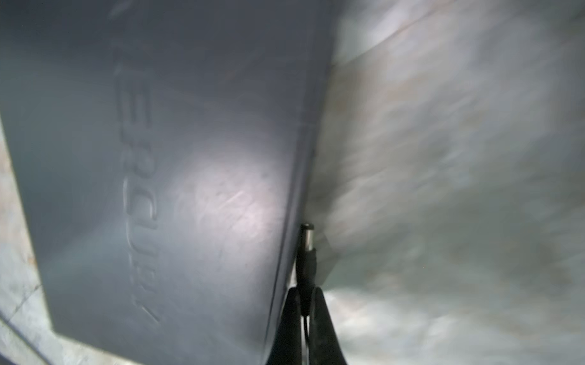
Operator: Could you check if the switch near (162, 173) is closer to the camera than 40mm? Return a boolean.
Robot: false
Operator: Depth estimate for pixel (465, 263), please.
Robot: 8.4cm
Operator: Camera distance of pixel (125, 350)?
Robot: 12.9cm
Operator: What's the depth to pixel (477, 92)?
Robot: 6.5cm
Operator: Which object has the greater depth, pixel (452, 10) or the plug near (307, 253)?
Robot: the plug near (307, 253)
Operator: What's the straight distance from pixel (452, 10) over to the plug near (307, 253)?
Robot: 9.0cm
